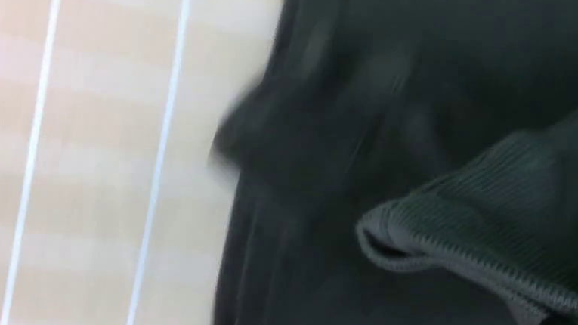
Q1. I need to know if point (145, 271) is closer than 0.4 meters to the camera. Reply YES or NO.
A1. YES.

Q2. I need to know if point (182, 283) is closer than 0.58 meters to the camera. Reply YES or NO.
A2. YES.

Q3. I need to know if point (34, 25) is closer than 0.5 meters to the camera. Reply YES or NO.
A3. YES.

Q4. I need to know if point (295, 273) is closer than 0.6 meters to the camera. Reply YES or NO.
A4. YES.

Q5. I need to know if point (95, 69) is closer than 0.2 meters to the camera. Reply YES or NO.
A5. NO.

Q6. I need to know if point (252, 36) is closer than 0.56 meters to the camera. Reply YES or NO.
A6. YES.

